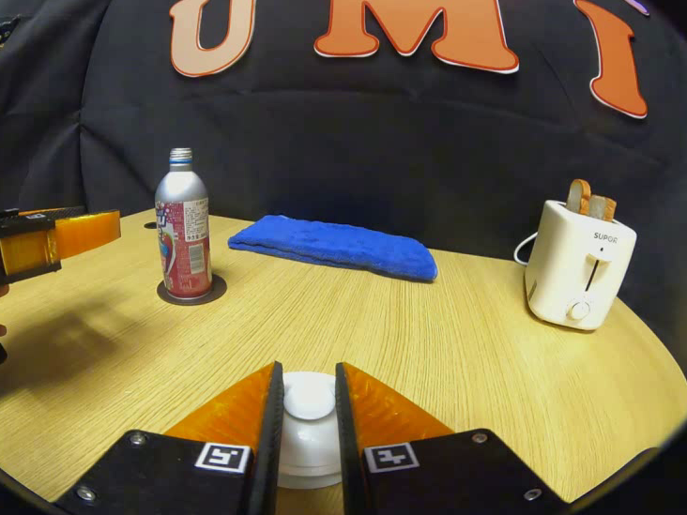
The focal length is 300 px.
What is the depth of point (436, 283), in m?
0.449
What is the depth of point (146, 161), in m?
0.799
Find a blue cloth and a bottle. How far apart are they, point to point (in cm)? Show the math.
Blue cloth: at (323, 243), depth ≈ 55.2 cm
Bottle: at (180, 196), depth ≈ 31.5 cm
Difference across the image ≈ 18.4 cm
Depth difference = 55.2 − 31.5 = 23.7 cm
Straight-line distance = √(difference across the image² + depth difference²) = √(18.4² + 23.7²) = 30.0 cm
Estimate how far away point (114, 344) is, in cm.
26.4
